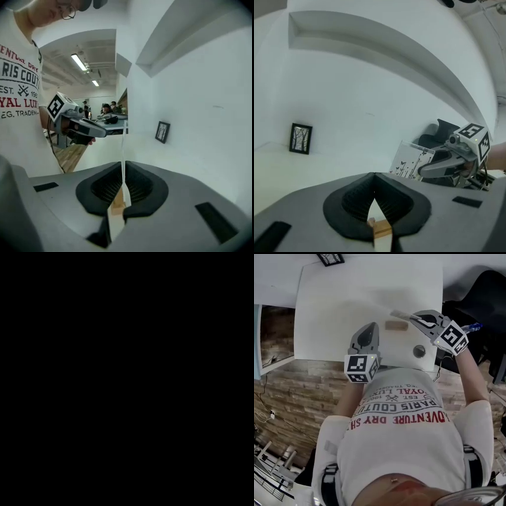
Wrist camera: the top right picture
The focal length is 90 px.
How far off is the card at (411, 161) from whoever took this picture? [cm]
16.5 cm

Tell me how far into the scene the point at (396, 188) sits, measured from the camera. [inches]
2.7 in

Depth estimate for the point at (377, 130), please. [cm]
52.6 cm

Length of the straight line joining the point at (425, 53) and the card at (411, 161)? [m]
0.605 m

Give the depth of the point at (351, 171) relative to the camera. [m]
0.501 m

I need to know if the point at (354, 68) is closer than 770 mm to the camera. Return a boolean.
true

